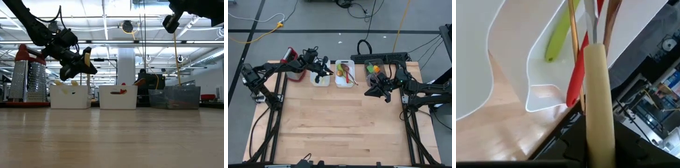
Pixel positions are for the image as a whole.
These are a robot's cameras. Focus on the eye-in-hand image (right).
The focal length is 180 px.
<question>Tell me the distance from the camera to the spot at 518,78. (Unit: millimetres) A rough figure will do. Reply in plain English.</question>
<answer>The range from the camera to the spot at 518,78 is 157 mm.</answer>
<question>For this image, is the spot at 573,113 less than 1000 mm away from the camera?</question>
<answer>yes</answer>
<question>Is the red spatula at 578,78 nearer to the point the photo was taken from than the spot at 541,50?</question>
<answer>yes</answer>
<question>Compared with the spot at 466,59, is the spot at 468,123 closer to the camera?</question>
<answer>no</answer>
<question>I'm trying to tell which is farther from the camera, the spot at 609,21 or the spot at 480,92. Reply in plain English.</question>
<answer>From the camera's viewpoint, the farther of the spot at 609,21 and the spot at 480,92 is the spot at 609,21.</answer>
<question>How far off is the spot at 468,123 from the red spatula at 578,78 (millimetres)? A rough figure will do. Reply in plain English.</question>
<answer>A straight line from the red spatula at 578,78 to the spot at 468,123 would be 175 mm long.</answer>
